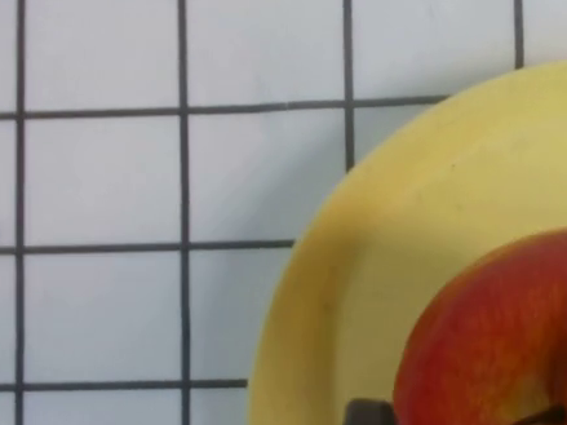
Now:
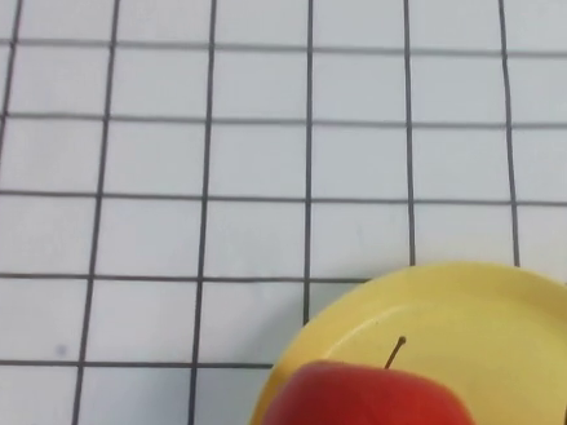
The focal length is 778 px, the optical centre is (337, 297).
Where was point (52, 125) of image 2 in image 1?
out of view
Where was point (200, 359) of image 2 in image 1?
[193, 236]
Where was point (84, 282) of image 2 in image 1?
[11, 124]
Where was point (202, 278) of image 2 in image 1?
[186, 109]
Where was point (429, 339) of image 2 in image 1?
[546, 189]
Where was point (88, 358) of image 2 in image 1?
[29, 241]
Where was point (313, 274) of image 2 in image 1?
[358, 94]
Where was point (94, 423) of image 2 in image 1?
[48, 335]
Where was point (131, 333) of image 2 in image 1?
[87, 200]
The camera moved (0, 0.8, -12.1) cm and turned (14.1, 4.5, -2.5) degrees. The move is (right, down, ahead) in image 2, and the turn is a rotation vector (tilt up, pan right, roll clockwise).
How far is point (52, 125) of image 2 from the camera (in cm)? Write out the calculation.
In image 1: out of view, so can't triangulate
Depth by eye ≈ 37.5 cm
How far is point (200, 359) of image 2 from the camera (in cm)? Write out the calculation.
In image 1: (193, 236)
Lens distortion: small
With the camera's turn undone = (193, 236) rotated by (-14.1, -4.5, 2.5) degrees = (125, 422)
Disparity in x = 125 - 200 = -75 px
Pixels from centre = 125 - 337 = -212 px
Depth = (focal length * move right - pixels from centre * move ahead) / disparity = (778 * 0 - (-212) * (-12.1)) / (-75) = (0 - 2565.2) / (-75) = -2565.2 / (-75) = 34.2 cm
